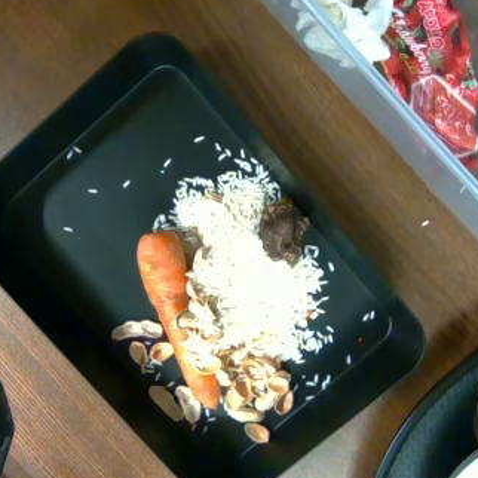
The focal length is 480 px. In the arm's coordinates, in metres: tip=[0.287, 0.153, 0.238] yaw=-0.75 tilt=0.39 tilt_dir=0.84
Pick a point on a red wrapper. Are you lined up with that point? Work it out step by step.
Red wrapper: at (429, 70)
Going straight down, the gripper lands at: (247, 262)
Error right in the picture ≈ 0.118 m
Error up in the picture ≈ 0.129 m
Picture right, in the arm's axes = (cos(yaw), sin(yaw)) = (cos(-0.75), sin(-0.75)) = (0.732, -0.682)
Picture up, in the arm's axes = (-sin(yaw), cos(yaw)) = (0.682, 0.732)
Move = error right × picture right + error up × picture up = 0.118 × (0.732, -0.682) + 0.129 × (0.682, 0.732) = (0.174, 0.014) m
Goal = tip + move = (0.287, 0.153) + (0.174, 0.014) = (0.461, 0.167) m
Distance to move = √(0.174² + 0.014²) = 0.175 m
Lined up (within 0.02 m)? 0.175 ≥ 0.02, so no
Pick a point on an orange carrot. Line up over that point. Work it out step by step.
Orange carrot: at (162, 262)
Going straight down, the gripper lands at: (247, 262)
Error right in the picture ≈ -0.054 m
Error up in the picture ≈ 0.002 m
Picture right, in the arm's axes = (cos(yaw), sin(yaw)) = (cos(-0.75), sin(-0.75)) = (0.732, -0.682)
Picture up, in the arm's axes = (-sin(yaw), cos(yaw)) = (0.682, 0.732)
Move = error right × picture right + error up × picture up = -0.054 × (0.732, -0.682) + 0.002 × (0.682, 0.732) = (-0.038, 0.038) m
Goal = tip + move = (0.287, 0.153) + (-0.038, 0.038) = (0.249, 0.191) m
Distance to move = √((-0.038)² + 0.038²) = 0.054 m
Lined up before moving (within 0.02 m)? 0.054 ≥ 0.02, so no
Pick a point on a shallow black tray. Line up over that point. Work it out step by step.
Shallow black tray: at (49, 233)
Going straight down, the gripper lands at: (247, 262)
Error right in the picture ≈ -0.139 m
Error up in the picture ≈ 0.017 m
Picture right, in the arm's axes = (cos(yaw), sin(yaw)) = (cos(-0.75), sin(-0.75)) = (0.732, -0.682)
Picture up, in the arm's axes = (-sin(yaw), cos(yaw)) = (0.682, 0.732)
Move = error right × picture right + error up × picture up = -0.139 × (0.732, -0.682) + 0.017 × (0.682, 0.732) = (-0.090, 0.107) m
Goal = tip + move = (0.287, 0.153) + (-0.090, 0.107) = (0.197, 0.260) m
Distance to move = √((-0.090)² + 0.107²) = 0.140 m
Lined up before moving (within 0.02 m)? 0.140 ≥ 0.02, so no
